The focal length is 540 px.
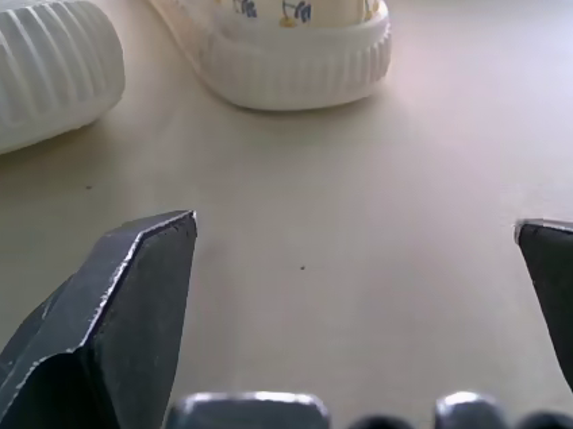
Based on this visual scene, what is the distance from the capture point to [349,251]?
0.13 metres

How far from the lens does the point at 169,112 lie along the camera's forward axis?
0.545ft

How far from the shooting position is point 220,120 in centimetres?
16.6

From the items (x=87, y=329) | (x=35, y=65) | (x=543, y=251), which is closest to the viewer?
(x=87, y=329)

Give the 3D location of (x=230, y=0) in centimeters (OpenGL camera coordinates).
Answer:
(-1.7, 6.5, -16.0)

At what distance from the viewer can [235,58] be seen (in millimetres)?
163

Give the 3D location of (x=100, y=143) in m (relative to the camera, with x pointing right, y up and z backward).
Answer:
(-0.052, 0.020, -0.153)

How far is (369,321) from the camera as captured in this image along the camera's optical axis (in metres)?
0.11

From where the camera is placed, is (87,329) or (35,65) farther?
(35,65)

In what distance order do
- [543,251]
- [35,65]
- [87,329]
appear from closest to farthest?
[87,329]
[543,251]
[35,65]

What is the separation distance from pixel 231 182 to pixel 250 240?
0.02 metres

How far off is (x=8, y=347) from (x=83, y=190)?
0.272 feet

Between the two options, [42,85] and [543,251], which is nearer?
[543,251]

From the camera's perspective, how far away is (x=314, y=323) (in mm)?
113

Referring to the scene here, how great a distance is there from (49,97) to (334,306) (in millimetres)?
85

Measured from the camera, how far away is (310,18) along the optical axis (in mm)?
156

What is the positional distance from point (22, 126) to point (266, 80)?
0.226 ft

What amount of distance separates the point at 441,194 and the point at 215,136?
0.07 m

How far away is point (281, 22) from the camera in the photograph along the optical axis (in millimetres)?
156

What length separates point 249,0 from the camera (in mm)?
157

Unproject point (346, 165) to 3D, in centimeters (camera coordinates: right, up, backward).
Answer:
(1.8, 1.5, -15.5)

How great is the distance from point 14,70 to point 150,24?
0.09 metres

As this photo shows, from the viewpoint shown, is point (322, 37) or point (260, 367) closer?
point (260, 367)
